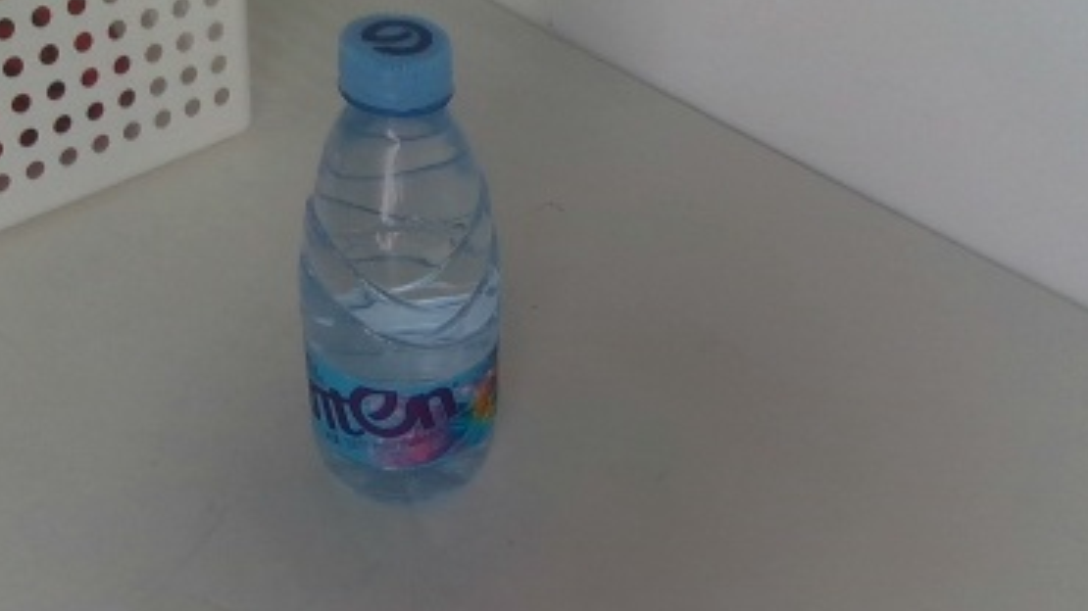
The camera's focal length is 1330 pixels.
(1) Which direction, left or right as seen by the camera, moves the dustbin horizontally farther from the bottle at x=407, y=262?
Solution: left
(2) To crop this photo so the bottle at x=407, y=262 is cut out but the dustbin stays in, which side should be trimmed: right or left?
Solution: right
